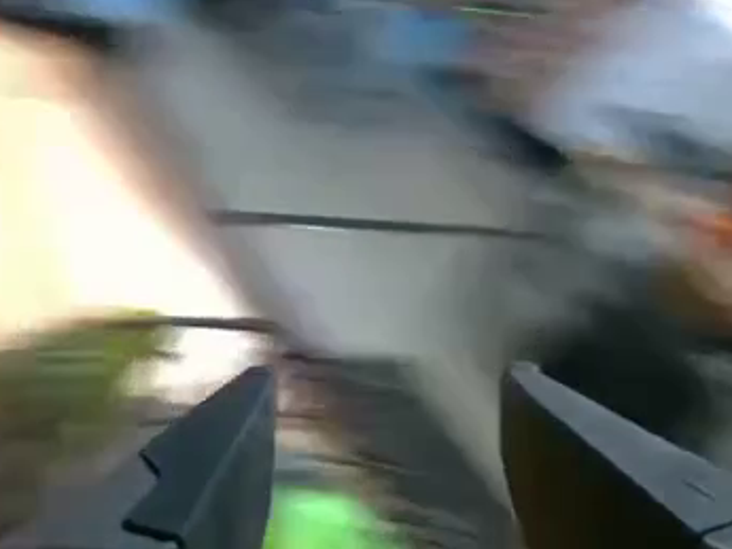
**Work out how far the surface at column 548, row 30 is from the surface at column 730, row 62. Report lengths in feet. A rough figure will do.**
Approximately 3 ft

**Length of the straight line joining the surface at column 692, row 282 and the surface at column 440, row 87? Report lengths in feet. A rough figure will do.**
Approximately 7 ft

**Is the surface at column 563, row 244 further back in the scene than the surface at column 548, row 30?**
No

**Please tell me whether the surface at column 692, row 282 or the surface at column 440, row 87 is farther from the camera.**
The surface at column 440, row 87

